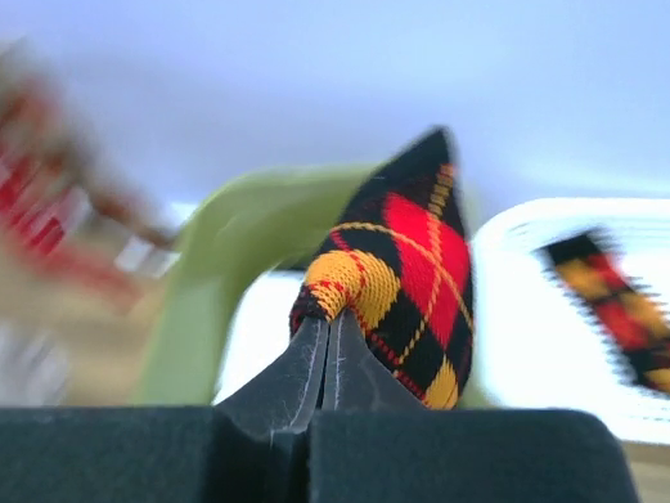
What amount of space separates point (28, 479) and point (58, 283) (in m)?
0.769

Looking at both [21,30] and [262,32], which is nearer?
[262,32]

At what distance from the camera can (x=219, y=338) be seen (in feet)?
1.675

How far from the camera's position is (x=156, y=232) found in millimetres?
662

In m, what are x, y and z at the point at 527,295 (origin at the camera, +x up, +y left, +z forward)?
(-0.049, -0.217, 0.560)

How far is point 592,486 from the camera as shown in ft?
0.098

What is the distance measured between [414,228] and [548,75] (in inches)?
13.88

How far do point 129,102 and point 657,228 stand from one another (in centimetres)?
61.8

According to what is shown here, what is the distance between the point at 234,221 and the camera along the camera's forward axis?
523mm

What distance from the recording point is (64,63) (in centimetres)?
58.5

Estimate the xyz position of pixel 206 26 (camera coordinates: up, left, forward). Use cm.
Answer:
(21.9, 12.5, 49.4)

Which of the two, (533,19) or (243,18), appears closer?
(533,19)

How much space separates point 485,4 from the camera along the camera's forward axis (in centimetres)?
40.0

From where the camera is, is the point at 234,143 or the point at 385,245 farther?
the point at 234,143

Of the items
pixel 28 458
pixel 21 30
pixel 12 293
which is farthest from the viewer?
pixel 12 293

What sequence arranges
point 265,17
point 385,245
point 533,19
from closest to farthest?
point 385,245 < point 533,19 < point 265,17

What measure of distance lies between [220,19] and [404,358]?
0.437 m

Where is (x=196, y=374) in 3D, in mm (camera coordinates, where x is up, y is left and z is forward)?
(-113, 127, 464)

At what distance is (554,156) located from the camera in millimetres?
511

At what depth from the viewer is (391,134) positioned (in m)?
0.548

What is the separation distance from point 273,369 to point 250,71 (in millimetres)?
485

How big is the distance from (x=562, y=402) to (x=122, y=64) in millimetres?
588

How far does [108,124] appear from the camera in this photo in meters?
0.656
